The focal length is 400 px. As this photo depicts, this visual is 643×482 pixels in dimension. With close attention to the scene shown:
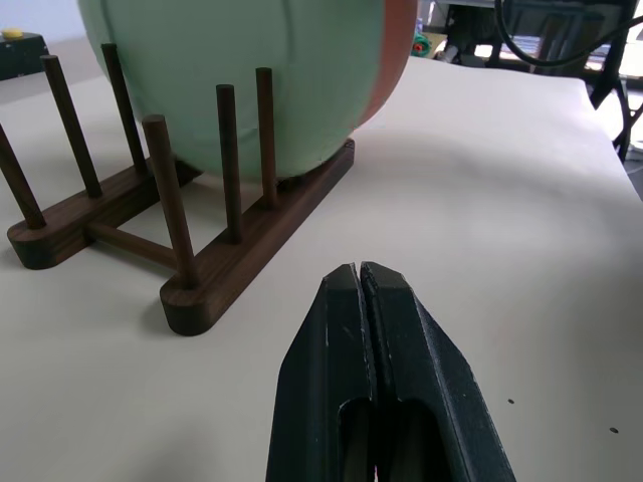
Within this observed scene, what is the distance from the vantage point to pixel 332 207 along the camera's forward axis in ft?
0.920

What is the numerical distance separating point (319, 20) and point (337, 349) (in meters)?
0.172

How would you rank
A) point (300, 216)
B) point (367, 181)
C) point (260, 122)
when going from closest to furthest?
point (260, 122) → point (300, 216) → point (367, 181)

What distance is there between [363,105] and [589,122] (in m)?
0.367

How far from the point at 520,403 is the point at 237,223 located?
0.508ft

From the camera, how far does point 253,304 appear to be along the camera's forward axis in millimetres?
202

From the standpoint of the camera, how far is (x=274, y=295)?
208 mm

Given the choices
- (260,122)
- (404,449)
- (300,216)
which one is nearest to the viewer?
(404,449)

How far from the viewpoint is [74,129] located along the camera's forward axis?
0.221 meters

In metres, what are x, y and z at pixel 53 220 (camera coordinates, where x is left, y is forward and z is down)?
(0.154, 0.227, -0.013)

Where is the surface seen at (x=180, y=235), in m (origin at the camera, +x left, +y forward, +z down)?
(0.060, 0.169, -0.003)

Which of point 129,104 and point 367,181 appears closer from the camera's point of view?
point 129,104

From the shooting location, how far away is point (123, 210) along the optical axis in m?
0.257

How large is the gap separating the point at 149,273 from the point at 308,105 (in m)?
0.127

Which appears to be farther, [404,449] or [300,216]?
[300,216]

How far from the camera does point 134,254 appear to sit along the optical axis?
0.753ft

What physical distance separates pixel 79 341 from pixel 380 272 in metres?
0.156

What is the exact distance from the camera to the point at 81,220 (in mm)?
232

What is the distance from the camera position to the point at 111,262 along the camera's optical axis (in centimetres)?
22.3

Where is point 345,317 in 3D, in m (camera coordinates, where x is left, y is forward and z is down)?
(-0.004, 0.073, 0.014)

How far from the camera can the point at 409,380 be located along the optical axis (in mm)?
61

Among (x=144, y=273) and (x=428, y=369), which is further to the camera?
(x=144, y=273)

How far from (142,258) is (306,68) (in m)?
0.139
